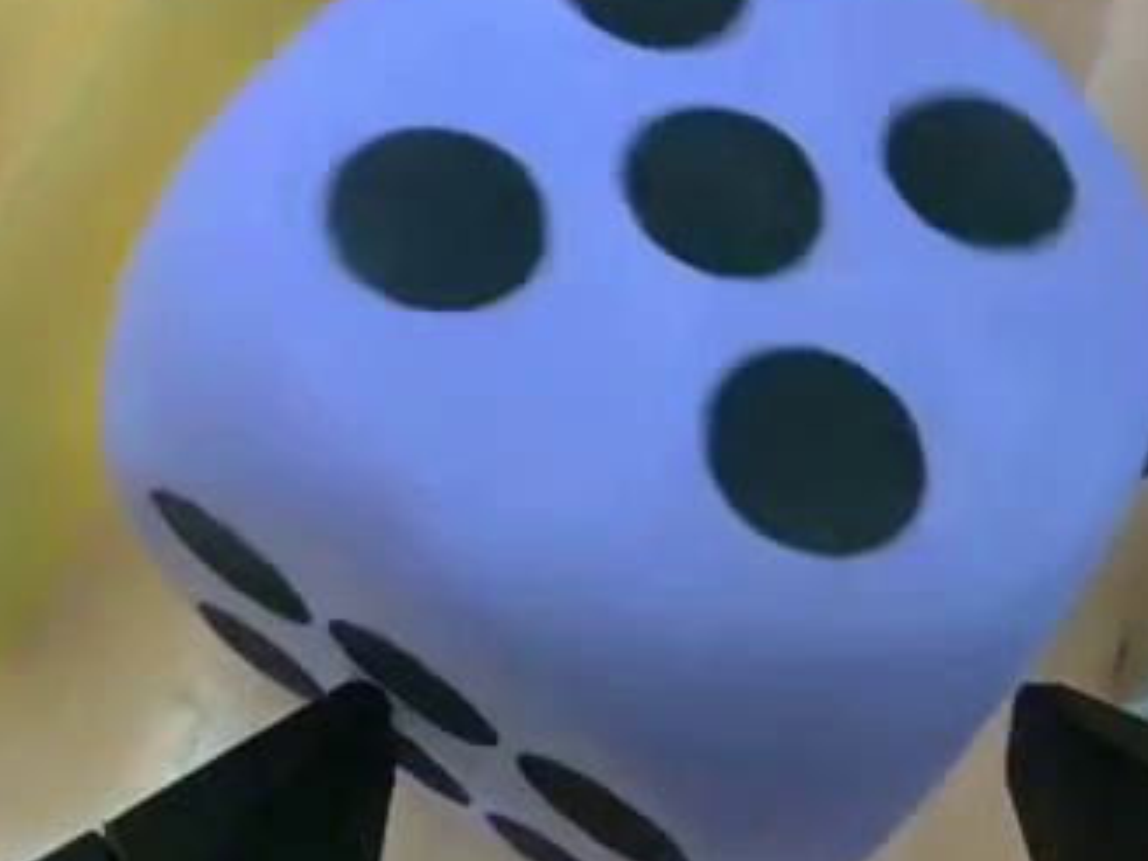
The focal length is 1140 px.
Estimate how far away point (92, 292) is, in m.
0.12
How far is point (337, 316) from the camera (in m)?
0.08
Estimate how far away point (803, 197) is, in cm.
8.6
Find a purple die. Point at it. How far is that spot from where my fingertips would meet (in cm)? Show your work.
Where the fingertips would meet: at (722, 730), depth ≈ 11.0 cm
Purple die: at (645, 341), depth ≈ 7.9 cm
Forward = object depth − fingertip depth = 7.9 − 11.0 = -3.1 cm
Right of the fingertips ≈ -0.8 cm
Down from the fingertips ≈ -3.2 cm
Straight-line distance = √(forward² + right² + down²) = √((-3.1)² + (-0.8)² + (-3.2)²) = 4.5 cm
